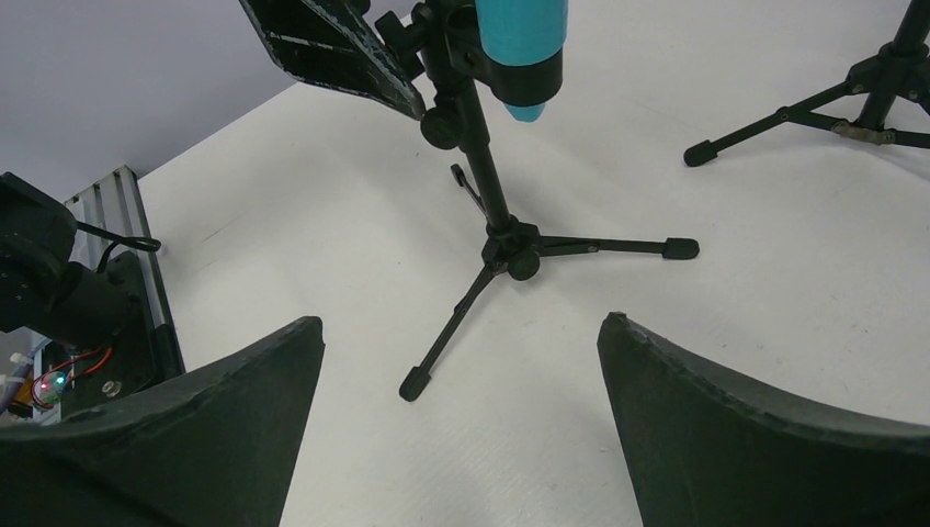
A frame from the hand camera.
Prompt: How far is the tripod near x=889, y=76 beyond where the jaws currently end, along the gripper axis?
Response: 0.184 m

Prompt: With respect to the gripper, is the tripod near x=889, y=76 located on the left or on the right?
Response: right

